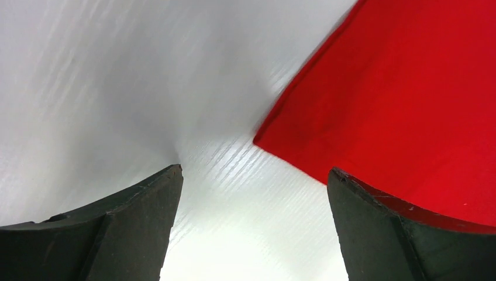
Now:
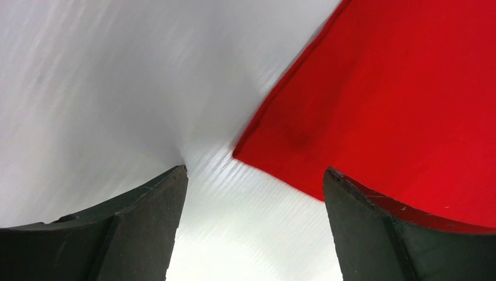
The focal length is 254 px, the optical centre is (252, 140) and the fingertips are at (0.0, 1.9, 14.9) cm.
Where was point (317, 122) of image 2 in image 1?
[334, 114]
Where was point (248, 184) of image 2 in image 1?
[267, 171]
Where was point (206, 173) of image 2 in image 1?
[225, 160]
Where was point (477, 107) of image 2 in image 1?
out of view
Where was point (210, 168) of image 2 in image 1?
[231, 155]
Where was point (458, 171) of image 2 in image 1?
[475, 169]
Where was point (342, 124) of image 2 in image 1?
[359, 117]
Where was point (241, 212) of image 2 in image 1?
[257, 201]
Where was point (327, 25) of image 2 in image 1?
[344, 23]
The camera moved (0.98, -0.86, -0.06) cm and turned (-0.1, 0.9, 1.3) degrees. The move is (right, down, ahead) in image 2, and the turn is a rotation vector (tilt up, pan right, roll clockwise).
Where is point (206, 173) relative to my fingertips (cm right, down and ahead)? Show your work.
In image 1: (225, 160)
Lens distortion: small
Corrected for the turn = (225, 160) rotated by (0.1, -0.9, -1.3) degrees = (221, 160)
Disparity in x = 221 − 206 = 15 px
Pixels from centre = 221 − 252 = -31 px
Depth = (focal length × move right − pixels from centre × move ahead) ÷ disparity = (254 × 0.98 − (-31) × (-0.06)) ÷ 15 = (248.92 − 1.86) ÷ 15 = 247.06 ÷ 15 = 16.5 cm
Right of the camera = (x − centre x) × depth ÷ focal length = (206 − 252) × 16.5 ÷ 254 = -3.0 cm
Down from the camera = (y − centre y) × depth ÷ focal length = (173 − 140) × 16.5 ÷ 254 = 2.1 cm
From the fingertips = (right, down, depth) − fingertips = (-3.0, 2.1, 16.5) − (0.0, 1.9, 14.9) = (-3.0, 0.2, 1.6) cm
Would the fingertips close on that exact spot? maybe
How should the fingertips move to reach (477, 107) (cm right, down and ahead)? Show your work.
In image 1: out of view, so can't triangulate
Depth by eye ≈ 19.7 cm
Right of the camera ≈ 17.8 cm
Down from the camera ≈ -2.6 cm
From the fingertips = (right, down, depth) − fingertips = (17.8, -2.6, 19.7) − (0.0, 1.9, 14.9) = (17.8, -4.5, 4.8) cm
Would the fingertips close on that exact spot? no
